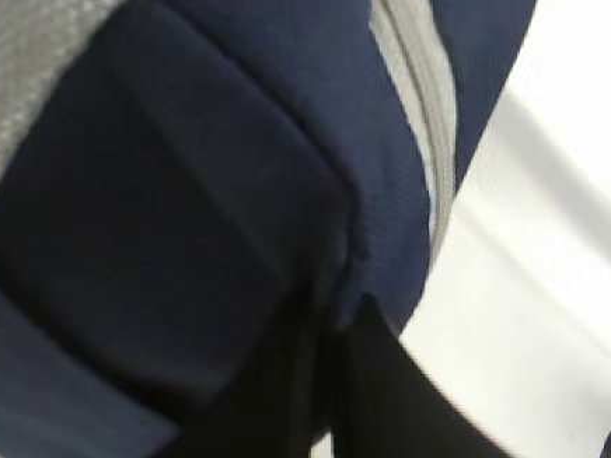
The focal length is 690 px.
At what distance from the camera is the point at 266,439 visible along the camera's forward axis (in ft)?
0.245

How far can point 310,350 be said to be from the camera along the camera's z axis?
97 mm

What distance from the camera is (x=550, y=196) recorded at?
1.565ft

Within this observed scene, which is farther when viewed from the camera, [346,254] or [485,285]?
[485,285]

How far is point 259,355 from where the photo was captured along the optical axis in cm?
9.5

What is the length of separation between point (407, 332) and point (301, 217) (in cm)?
27.1

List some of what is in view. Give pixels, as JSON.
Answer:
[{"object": "zipper", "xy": [411, 60]}]

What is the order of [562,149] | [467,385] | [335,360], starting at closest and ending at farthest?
1. [335,360]
2. [467,385]
3. [562,149]

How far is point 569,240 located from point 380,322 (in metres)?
0.403

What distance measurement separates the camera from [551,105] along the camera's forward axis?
518 millimetres

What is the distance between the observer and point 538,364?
0.414 m

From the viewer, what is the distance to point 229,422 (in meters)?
0.078

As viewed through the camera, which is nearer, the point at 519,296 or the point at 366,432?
the point at 366,432

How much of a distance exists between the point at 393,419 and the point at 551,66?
516 millimetres

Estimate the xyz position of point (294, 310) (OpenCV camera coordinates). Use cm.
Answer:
(-0.2, 1.3, 11.0)

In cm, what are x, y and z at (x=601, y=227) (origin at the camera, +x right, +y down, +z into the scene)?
(21.4, -0.1, 49.6)

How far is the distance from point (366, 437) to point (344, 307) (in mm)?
35

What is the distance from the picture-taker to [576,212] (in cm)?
48.7
